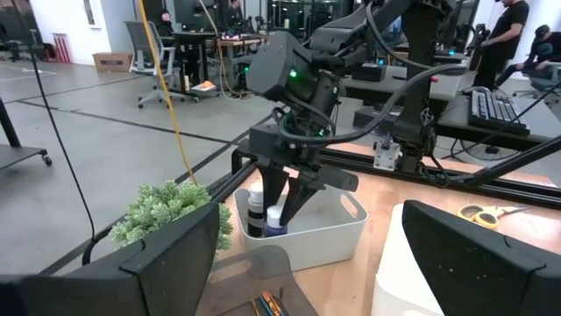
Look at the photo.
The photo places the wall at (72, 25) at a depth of 5.52 m.
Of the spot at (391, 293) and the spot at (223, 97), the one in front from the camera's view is the spot at (391, 293).
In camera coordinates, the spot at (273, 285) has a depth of 0.38 m.
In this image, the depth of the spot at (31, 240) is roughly 1.58 m.
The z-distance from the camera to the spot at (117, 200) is 1.98 m.
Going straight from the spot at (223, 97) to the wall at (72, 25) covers 3.78 m.
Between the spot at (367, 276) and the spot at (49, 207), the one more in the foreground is the spot at (367, 276).
